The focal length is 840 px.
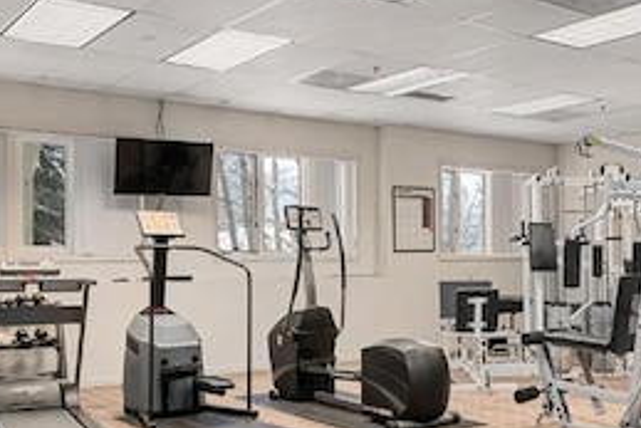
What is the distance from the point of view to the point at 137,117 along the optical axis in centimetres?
896

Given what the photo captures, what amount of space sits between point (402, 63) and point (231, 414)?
10.7 ft

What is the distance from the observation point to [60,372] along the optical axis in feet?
21.8

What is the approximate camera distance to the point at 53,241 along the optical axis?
8.65 metres

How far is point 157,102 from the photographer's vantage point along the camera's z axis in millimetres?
9059

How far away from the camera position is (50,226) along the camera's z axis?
28.5ft

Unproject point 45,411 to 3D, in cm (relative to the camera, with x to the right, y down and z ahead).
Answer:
(-191, 140, 612)

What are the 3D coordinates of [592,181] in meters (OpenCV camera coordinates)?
(2.04, -0.24, 6.14)

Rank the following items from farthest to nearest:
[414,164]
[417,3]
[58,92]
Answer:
1. [414,164]
2. [58,92]
3. [417,3]

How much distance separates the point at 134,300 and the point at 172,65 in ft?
8.43

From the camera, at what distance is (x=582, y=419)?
630 cm

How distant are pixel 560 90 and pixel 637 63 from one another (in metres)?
1.20

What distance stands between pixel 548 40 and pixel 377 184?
4221 millimetres

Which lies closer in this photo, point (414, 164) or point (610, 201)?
point (610, 201)

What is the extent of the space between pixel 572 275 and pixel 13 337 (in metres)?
5.32

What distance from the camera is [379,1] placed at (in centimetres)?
569

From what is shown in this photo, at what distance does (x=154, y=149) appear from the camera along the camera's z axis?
8.79 m

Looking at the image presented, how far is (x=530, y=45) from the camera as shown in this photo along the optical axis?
6671 mm

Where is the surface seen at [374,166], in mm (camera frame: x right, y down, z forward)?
(706, -574, 10510)

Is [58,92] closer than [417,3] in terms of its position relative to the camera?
No

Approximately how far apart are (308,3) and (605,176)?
2.31 metres

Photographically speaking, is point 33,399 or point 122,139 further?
point 122,139

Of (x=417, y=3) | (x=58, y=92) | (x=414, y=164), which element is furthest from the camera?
(x=414, y=164)
